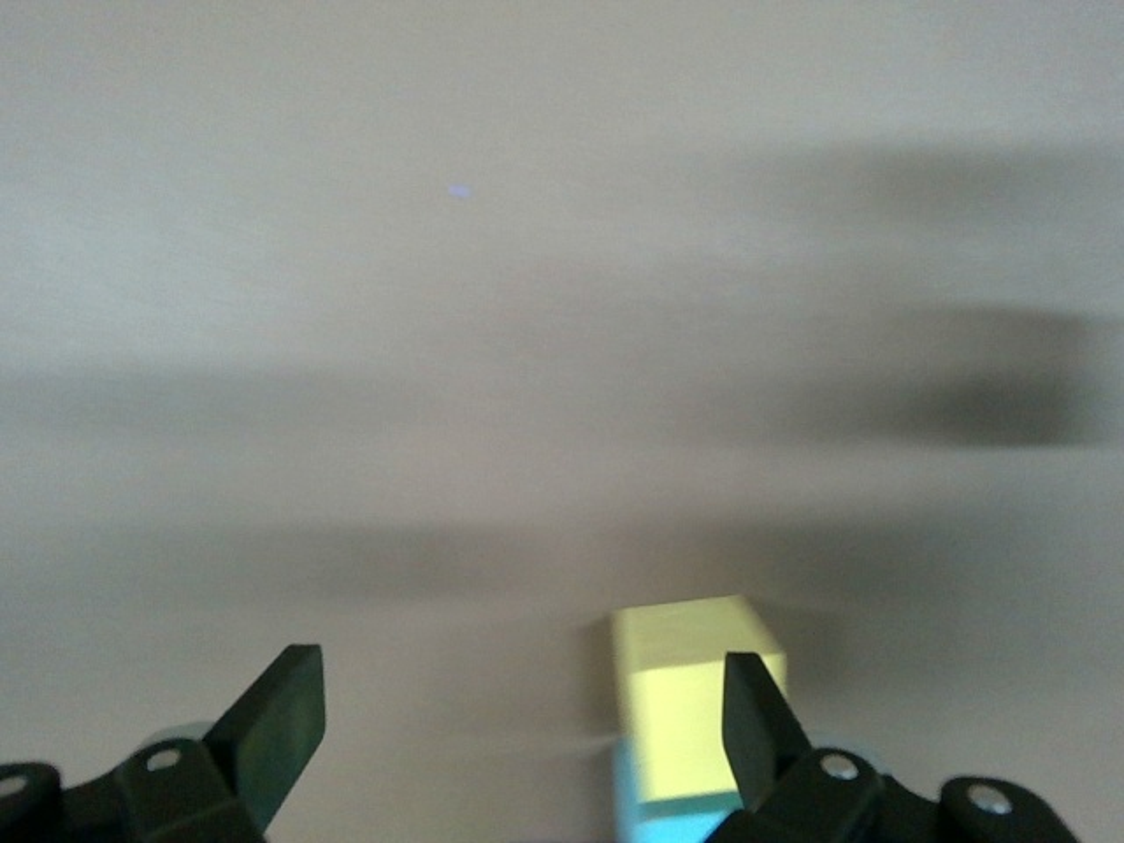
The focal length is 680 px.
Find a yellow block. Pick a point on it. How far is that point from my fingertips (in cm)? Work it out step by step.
Where the fingertips would meet: pixel (524, 686), depth ≈ 16.4 cm
Yellow block: pixel (696, 640), depth ≈ 30.1 cm
Forward = object depth − fingertip depth = 30.1 − 16.4 = 13.7 cm
Right of the fingertips ≈ 6.7 cm
Down from the fingertips ≈ 3.1 cm
Total distance = √(forward² + right² + down²) = √(13.7² + 6.7² + 3.1²) = 15.6 cm
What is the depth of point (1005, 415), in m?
0.34
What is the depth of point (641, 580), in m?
0.34
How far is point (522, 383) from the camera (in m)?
0.32
